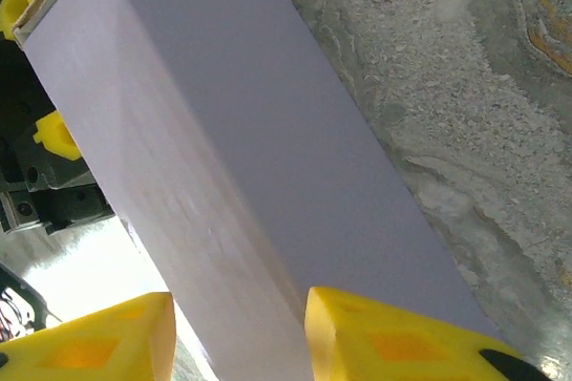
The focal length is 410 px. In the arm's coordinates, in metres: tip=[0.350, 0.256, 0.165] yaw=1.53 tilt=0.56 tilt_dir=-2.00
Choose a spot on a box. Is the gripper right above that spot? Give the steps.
Box: at (224, 140)
Going straight down, the gripper lands at: (262, 288)
Error right in the picture ~ -0.016 m
Error up in the picture ~ 0.034 m
Picture right, in the arm's axes = (cos(yaw), sin(yaw)) = (cos(1.53), sin(1.53)) = (0.041, 0.999)
Picture up, in the arm's axes = (-sin(yaw), cos(yaw)) = (-0.999, 0.041)
Move = error right * picture right + error up * picture up = -0.016 * (0.041, 0.999) + 0.034 * (-0.999, 0.041) = (-0.035, -0.015) m
Target = tip + move = (0.350, 0.256) + (-0.035, -0.015) = (0.315, 0.241) m
Distance to move = sqrt((-0.035)**2 + (-0.015)**2) = 0.038 m
Lined up (within 0.02 m)? 0.038 >= 0.02, so no
